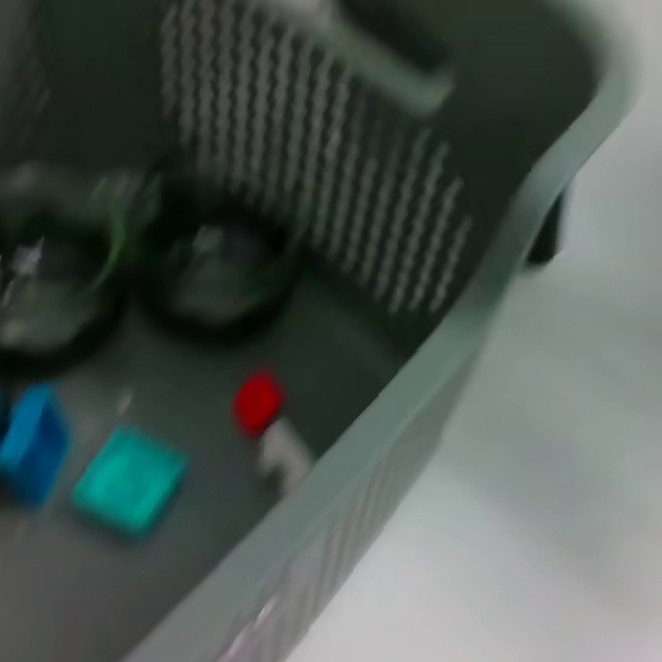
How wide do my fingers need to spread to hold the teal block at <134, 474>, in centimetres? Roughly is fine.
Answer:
About 3 centimetres.
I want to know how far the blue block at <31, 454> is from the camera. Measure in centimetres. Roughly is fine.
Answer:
About 32 centimetres.
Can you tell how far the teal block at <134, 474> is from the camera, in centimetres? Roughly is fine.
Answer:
About 34 centimetres.
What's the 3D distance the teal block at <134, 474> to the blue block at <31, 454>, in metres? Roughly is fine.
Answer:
About 0.04 metres.
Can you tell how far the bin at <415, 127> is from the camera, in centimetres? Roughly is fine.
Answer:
About 32 centimetres.
